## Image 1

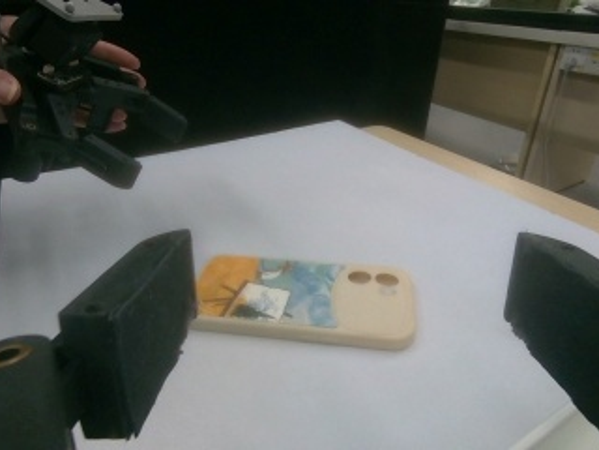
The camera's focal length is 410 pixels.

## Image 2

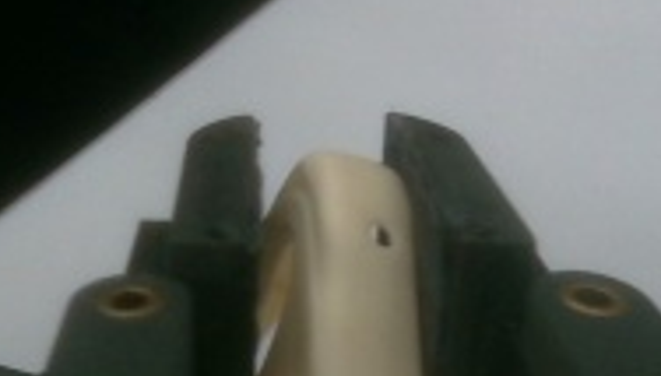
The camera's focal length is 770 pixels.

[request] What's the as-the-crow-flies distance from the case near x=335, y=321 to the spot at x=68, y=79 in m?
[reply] ~0.895 metres
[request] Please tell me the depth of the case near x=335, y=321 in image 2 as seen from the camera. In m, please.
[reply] ~0.078 metres
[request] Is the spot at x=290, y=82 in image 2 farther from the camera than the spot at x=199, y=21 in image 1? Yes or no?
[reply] No
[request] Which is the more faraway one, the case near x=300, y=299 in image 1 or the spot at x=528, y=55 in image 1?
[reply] The spot at x=528, y=55 in image 1
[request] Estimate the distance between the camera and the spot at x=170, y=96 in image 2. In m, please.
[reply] ~0.486 metres
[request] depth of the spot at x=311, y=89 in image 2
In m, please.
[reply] ~0.423 metres
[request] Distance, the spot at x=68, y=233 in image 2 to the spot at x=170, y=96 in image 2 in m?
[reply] ~0.114 metres
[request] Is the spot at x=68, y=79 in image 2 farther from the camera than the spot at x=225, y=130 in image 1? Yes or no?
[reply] No
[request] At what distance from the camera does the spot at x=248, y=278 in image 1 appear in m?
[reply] ~0.317 metres
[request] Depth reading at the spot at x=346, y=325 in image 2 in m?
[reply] ~0.078 metres
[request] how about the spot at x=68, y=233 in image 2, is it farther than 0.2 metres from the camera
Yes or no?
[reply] Yes
